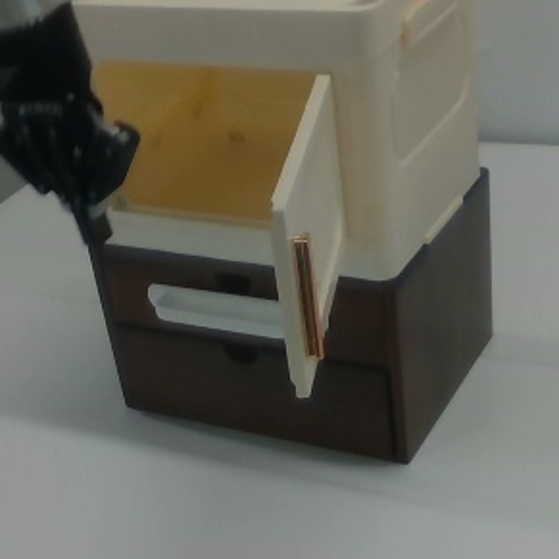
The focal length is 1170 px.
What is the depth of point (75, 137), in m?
0.81
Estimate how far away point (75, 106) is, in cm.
79.0
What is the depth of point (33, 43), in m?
0.76
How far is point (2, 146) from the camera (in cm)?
85.4
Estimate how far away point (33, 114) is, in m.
0.82
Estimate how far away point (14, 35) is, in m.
0.77
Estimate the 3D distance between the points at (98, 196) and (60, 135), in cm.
5.2
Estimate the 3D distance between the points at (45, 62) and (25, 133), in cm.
6.9
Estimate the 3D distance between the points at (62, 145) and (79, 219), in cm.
7.1
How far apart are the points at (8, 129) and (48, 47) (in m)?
0.11
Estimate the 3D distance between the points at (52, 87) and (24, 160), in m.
0.09
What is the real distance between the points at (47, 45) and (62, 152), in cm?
8.1
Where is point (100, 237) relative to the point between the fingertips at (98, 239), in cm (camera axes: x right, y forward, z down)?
0.3, -1.4, 0.0
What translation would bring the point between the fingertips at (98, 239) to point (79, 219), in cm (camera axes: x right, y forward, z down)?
-1.1, -1.9, -1.2
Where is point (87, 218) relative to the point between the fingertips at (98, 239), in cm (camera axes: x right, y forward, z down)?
-0.5, -2.5, -1.2
